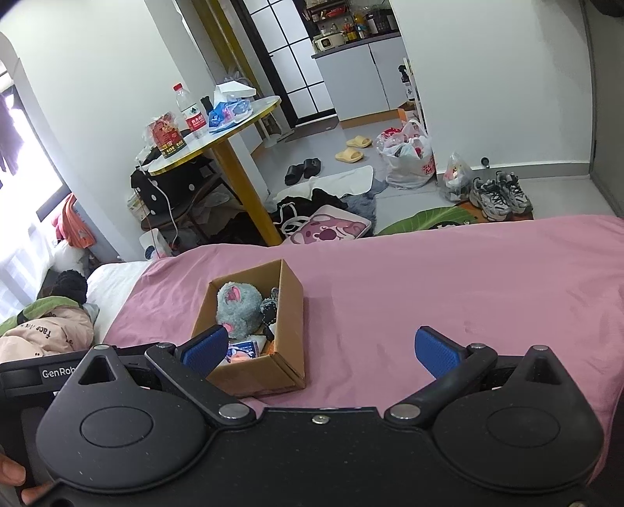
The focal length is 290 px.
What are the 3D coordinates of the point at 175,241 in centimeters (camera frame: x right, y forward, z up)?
(-76.1, 138.7, 8.4)

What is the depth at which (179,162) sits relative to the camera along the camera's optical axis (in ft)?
2.475

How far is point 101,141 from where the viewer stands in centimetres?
115.4

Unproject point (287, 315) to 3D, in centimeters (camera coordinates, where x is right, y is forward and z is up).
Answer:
(-4.6, 39.8, -8.0)

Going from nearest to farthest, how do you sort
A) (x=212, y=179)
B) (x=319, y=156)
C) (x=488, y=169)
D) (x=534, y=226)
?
1. (x=534, y=226)
2. (x=488, y=169)
3. (x=212, y=179)
4. (x=319, y=156)

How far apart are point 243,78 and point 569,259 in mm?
3135

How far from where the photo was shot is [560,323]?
284 mm

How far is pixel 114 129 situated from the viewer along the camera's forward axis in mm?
1191

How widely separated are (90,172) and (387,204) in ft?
5.276

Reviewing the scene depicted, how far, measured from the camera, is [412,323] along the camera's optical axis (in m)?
0.399

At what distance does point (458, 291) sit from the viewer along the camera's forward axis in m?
0.402

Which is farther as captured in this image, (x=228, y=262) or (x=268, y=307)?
(x=228, y=262)

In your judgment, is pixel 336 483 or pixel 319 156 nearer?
pixel 336 483

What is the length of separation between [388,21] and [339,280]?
2469 mm

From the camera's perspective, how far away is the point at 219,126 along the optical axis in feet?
2.626

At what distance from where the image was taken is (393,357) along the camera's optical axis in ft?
1.213

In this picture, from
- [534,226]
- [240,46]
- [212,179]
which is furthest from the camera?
[240,46]

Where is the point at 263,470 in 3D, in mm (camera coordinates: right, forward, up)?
(-10, 40, -37)

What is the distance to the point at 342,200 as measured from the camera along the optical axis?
1567 millimetres

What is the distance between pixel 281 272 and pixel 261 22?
3074 mm

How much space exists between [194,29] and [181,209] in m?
2.356

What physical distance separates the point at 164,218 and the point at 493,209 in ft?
4.964

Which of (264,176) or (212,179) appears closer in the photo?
(212,179)
